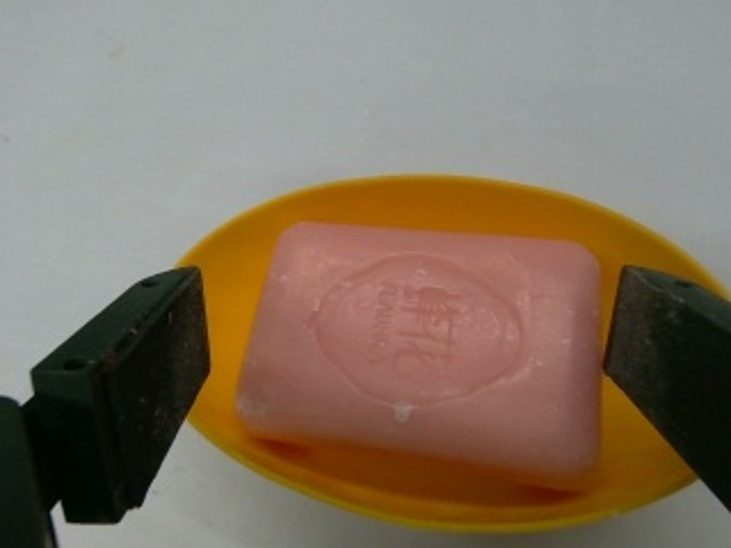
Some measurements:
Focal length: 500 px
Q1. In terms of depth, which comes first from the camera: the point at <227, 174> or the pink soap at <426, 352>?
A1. the pink soap at <426, 352>

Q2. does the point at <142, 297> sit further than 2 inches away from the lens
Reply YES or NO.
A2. YES

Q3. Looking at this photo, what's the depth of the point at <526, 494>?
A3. 3.5 inches

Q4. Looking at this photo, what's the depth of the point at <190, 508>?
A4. 6.0 inches

